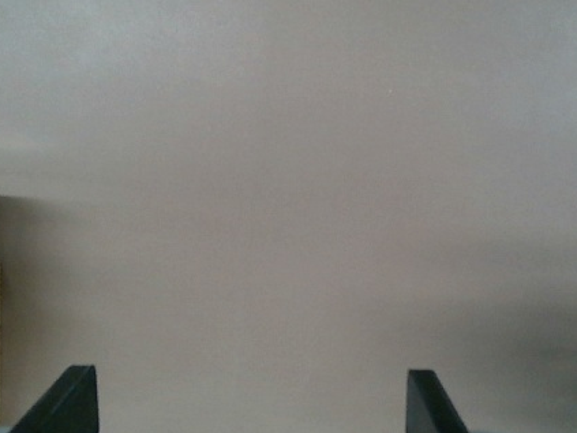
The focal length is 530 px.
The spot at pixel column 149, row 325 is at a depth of 22.8in.
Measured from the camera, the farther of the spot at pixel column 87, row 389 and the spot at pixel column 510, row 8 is the spot at pixel column 510, row 8.
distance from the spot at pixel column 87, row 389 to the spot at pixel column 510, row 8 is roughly 19.6in
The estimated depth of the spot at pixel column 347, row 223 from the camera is 21.3in.
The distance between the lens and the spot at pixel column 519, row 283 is 21.4in.
